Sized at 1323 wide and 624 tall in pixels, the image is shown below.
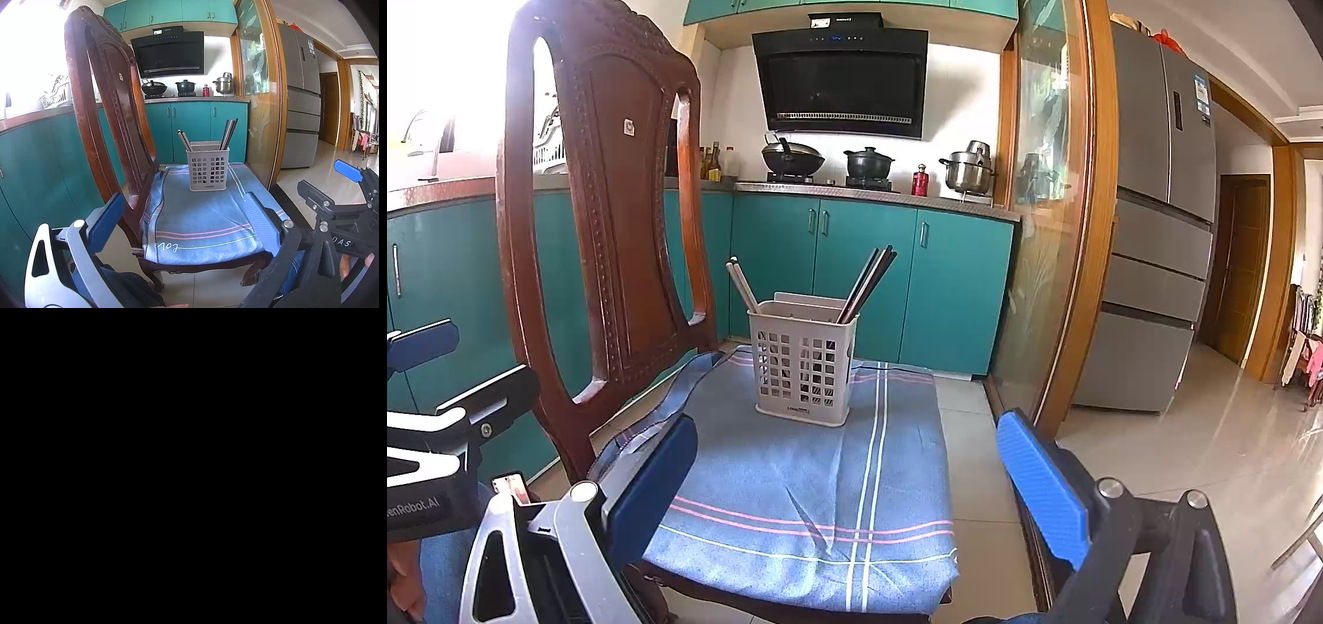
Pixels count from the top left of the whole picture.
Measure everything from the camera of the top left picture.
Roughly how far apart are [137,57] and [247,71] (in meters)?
1.394

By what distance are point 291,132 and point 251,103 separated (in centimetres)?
58.3

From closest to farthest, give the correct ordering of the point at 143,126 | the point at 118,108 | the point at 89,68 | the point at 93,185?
the point at 89,68
the point at 118,108
the point at 143,126
the point at 93,185

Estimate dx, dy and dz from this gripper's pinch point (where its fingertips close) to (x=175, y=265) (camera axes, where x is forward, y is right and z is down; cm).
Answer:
(12.8, -1.7, 22.3)

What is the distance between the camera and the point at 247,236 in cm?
29.4

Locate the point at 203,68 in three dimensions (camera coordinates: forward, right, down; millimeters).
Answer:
(1715, 269, -1135)

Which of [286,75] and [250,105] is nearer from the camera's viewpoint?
[286,75]

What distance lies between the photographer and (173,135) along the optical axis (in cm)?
159.1

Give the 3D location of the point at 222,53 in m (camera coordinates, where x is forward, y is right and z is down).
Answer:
(1.703, 0.564, -1.431)

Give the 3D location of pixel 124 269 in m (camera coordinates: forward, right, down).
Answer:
(0.543, -0.317, 0.623)

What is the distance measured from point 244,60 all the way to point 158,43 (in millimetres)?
1088

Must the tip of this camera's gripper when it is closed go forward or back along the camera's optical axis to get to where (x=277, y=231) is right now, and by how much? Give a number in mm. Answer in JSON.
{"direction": "back", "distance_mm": 69}

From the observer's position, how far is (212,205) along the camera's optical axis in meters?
0.437

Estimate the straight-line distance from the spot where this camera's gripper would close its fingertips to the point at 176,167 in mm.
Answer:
545

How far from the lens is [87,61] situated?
7.06 inches

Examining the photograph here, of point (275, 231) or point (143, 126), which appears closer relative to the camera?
point (275, 231)

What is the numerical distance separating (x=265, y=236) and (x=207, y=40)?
91.92 inches

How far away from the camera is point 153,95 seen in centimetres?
162.3

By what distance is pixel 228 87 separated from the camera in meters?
1.698

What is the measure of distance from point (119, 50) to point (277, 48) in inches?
40.69

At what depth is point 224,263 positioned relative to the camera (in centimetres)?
25.4

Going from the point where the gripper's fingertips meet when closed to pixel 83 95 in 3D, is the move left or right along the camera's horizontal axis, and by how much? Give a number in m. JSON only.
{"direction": "left", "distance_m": 0.161}

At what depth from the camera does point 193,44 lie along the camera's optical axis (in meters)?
1.407

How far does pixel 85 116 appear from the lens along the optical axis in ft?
0.621

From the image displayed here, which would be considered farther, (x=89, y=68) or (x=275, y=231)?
(x=89, y=68)

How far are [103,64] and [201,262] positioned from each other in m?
0.498

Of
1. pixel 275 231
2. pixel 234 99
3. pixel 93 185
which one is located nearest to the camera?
pixel 275 231
